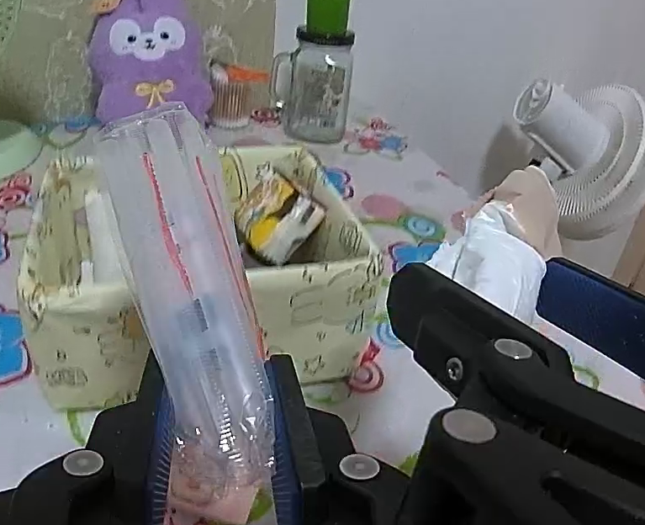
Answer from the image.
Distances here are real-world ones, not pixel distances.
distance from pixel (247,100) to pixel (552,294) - 57.9 centimeters
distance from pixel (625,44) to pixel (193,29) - 95.5 centimeters
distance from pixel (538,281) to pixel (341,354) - 19.0 centimeters
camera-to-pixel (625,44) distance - 95.2 centimeters
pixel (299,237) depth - 34.0 centimeters
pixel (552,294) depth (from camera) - 14.7 centimeters
